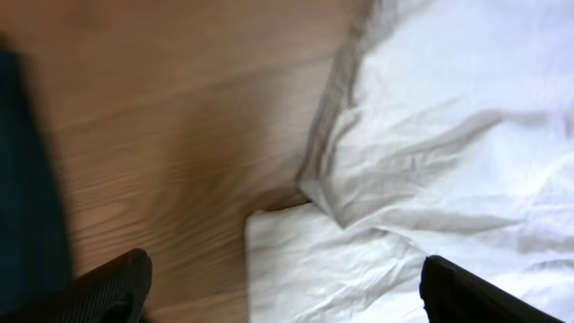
forward gap from the gripper tips along the tool axis to the fabric at 437,171: 20.7 cm
the fabric at 437,171 left-right relation to gripper: right
